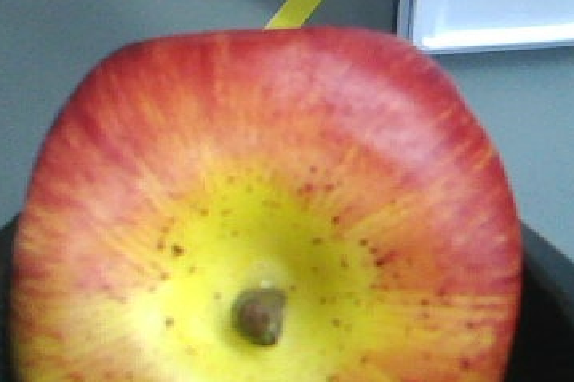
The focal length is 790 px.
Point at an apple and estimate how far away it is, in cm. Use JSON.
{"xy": [266, 272], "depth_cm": 9.9}
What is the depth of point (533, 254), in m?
0.10
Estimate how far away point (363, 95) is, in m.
0.11
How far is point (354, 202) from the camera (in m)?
0.10
